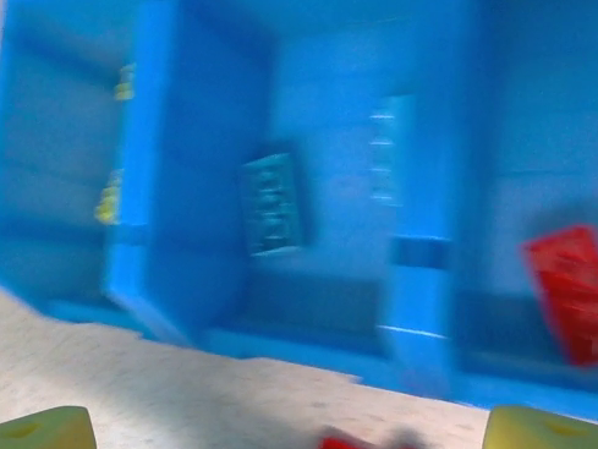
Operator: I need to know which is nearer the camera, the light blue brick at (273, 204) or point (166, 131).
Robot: Going with point (166, 131).
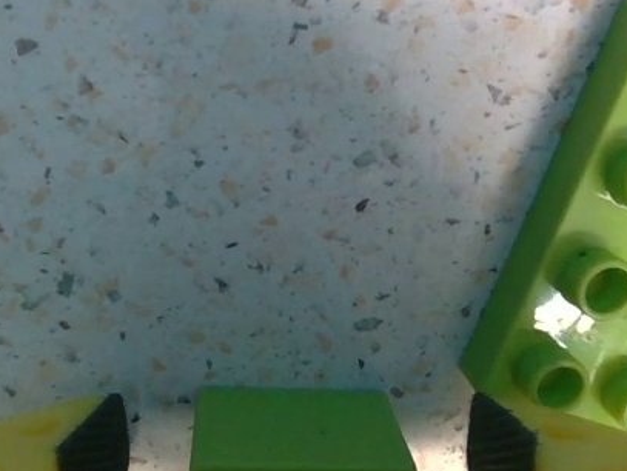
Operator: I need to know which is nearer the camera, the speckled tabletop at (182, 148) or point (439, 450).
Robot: Going with the speckled tabletop at (182, 148).
